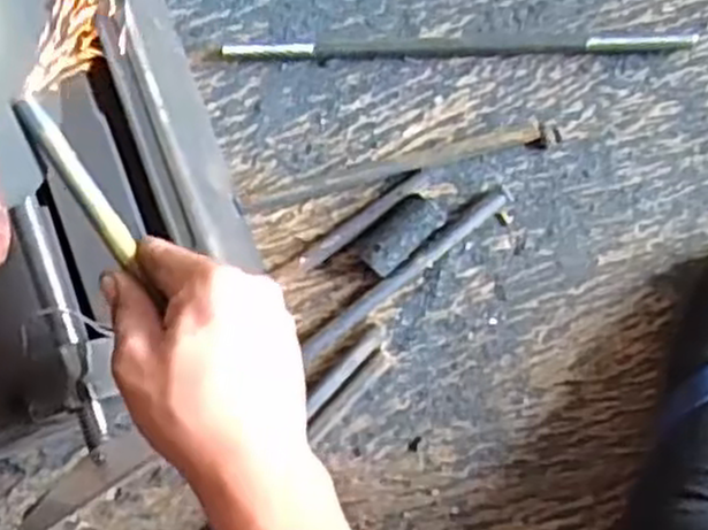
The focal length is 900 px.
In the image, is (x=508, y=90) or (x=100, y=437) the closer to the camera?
(x=100, y=437)

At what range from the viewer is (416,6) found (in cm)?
58.6

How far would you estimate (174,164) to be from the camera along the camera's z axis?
1.755 feet

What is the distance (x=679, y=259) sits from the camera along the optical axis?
555 mm

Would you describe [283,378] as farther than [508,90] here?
No

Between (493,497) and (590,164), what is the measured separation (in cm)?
21.7

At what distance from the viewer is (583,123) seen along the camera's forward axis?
566 millimetres

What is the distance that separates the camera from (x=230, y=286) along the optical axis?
15.00 inches

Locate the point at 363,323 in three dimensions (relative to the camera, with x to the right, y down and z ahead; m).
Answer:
(0.006, 0.038, 0.580)

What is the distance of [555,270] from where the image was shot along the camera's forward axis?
56.5cm

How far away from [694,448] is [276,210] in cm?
29.2

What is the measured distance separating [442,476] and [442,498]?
0.54 inches

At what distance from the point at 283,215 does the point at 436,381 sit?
0.484 feet

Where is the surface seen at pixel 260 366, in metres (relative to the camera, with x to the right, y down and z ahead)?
(-0.040, 0.043, 0.382)

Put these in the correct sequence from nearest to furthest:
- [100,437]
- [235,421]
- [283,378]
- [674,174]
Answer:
[235,421], [283,378], [100,437], [674,174]

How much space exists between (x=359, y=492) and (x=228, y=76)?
0.290m

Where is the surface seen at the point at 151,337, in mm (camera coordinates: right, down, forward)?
(-85, 30, 375)

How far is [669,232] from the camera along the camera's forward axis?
557 mm

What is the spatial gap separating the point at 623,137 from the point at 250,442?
332mm

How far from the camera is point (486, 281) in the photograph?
0.572 metres

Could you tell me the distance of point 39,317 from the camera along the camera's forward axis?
0.497 meters

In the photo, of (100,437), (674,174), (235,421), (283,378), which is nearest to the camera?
(235,421)
